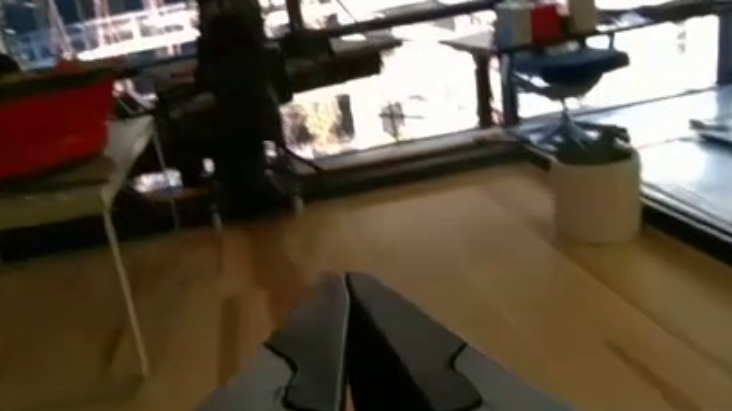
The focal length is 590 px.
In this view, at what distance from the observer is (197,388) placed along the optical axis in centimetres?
41.3

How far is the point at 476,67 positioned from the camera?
2.756m

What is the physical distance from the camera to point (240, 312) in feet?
1.681

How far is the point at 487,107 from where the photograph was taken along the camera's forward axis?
2800 mm

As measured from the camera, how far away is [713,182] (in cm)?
291.5

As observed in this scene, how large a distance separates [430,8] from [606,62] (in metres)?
1.240

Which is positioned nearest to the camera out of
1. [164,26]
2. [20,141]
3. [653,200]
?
[20,141]

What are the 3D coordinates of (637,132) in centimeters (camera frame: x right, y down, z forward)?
(159.5, -43.7, 366.4)

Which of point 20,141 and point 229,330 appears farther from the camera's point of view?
point 229,330

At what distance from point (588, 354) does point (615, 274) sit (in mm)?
117

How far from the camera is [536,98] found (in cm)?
384.8

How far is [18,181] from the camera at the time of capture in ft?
1.389

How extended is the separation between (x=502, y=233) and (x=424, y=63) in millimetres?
3401

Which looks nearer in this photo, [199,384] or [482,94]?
[199,384]

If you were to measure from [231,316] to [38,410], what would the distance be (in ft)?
0.550

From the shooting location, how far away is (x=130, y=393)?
16.29 inches

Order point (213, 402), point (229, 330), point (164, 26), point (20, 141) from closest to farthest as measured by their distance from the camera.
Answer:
point (213, 402) → point (20, 141) → point (229, 330) → point (164, 26)

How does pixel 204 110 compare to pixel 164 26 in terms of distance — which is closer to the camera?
pixel 204 110

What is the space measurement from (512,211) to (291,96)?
0.877 ft

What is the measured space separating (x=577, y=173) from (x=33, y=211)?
1.462 ft

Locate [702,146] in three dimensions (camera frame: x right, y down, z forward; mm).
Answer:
(1825, -324, 3414)

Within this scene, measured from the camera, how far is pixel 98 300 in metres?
0.570

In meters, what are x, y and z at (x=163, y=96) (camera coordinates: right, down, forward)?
(-0.199, -0.107, 0.548)
